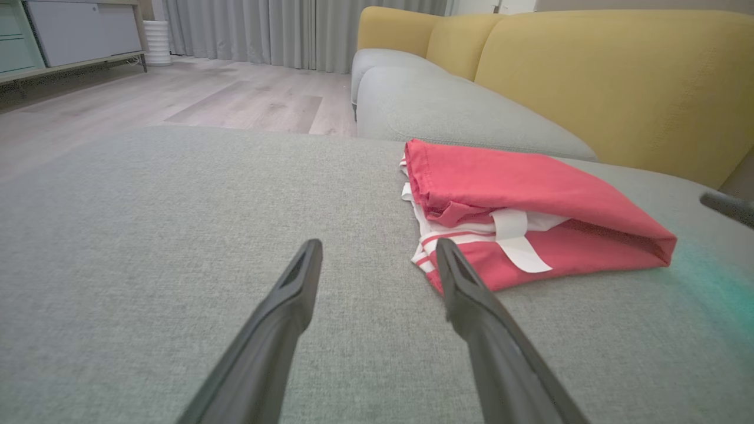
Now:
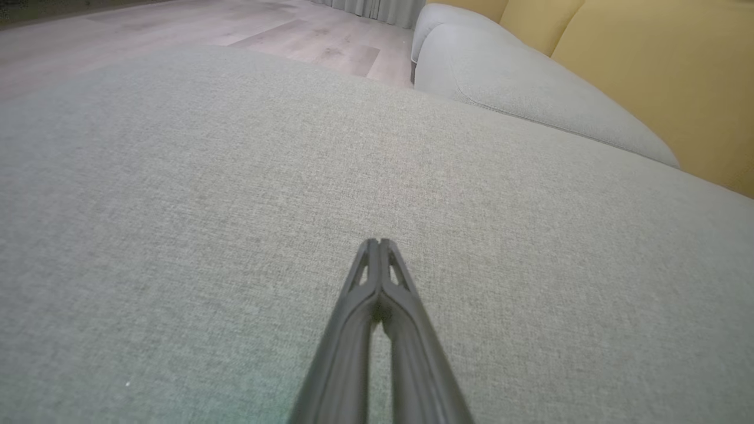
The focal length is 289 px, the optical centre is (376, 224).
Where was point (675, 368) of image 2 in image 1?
[571, 342]
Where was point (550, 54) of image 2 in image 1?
[473, 79]
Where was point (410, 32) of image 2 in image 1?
[348, 76]
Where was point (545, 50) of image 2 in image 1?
[468, 76]
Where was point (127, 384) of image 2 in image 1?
out of view
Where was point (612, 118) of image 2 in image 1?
[527, 127]
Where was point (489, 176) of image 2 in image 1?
[400, 206]
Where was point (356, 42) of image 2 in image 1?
[298, 93]
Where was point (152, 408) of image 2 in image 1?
out of view
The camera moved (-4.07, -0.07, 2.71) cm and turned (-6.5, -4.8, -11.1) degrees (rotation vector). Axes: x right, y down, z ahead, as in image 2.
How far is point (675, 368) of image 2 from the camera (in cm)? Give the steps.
Match in image 1: (571, 342)
Lens distortion: too large to triangulate
Depth by eye ≈ 14.4 cm
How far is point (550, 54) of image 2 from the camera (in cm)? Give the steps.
Match in image 1: (473, 79)
Lens distortion: small
With the camera's turn undone = (473, 79) rotated by (6.5, 4.8, 11.1) degrees = (541, 56)
Parallax in x = 541 − 550 = -9 px, too small to triangulate
Depth by eye ≈ 136.0 cm
